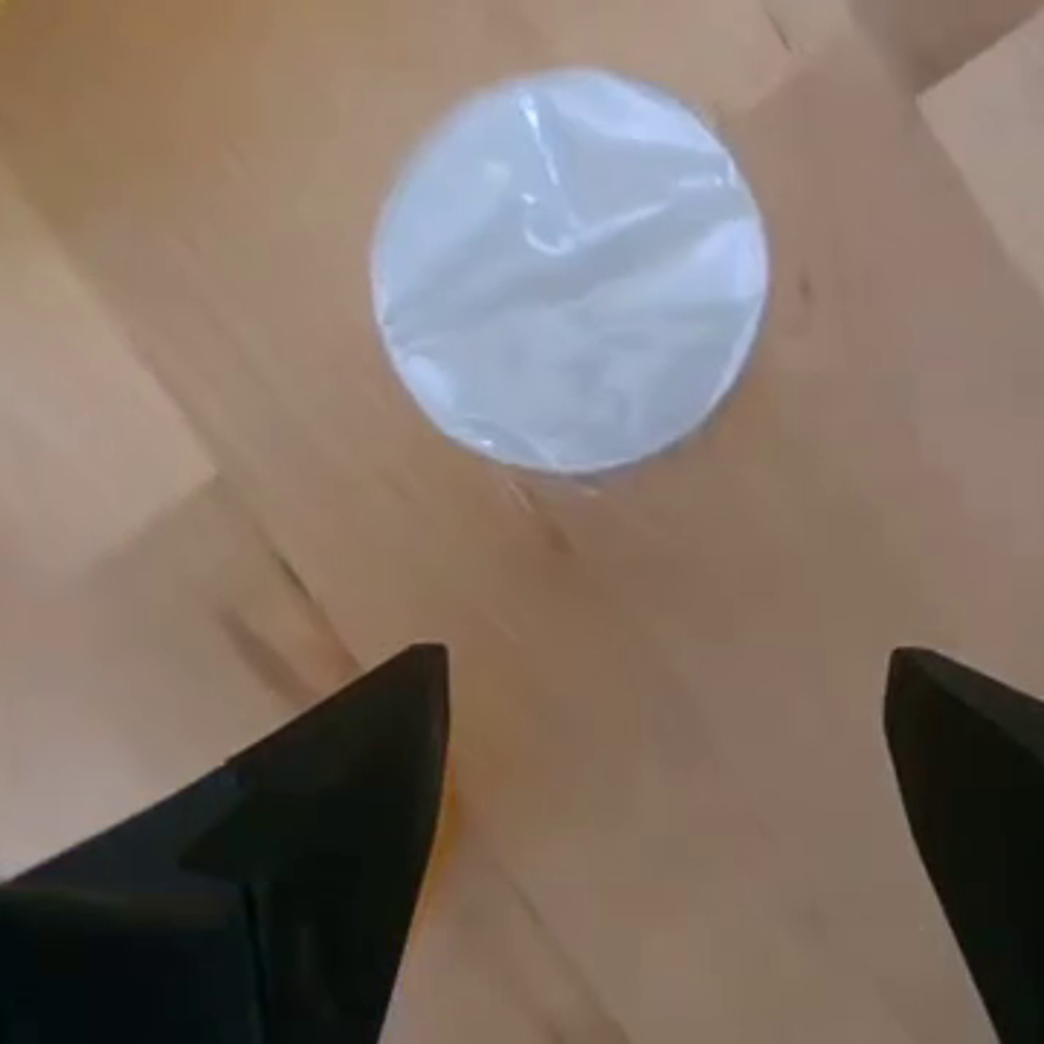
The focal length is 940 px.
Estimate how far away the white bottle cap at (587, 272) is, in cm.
16.4
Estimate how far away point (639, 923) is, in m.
0.182
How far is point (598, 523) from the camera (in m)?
0.172
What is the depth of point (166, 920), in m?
0.046
